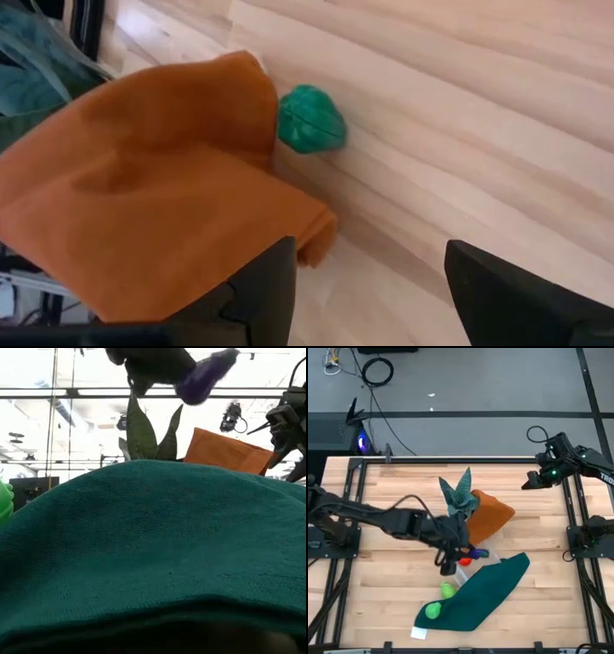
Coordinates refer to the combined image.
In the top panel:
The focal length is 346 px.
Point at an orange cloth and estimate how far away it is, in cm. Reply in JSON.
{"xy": [146, 203], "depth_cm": 17.7}
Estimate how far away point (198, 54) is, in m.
0.409
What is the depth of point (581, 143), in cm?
19.3
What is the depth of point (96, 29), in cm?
56.8
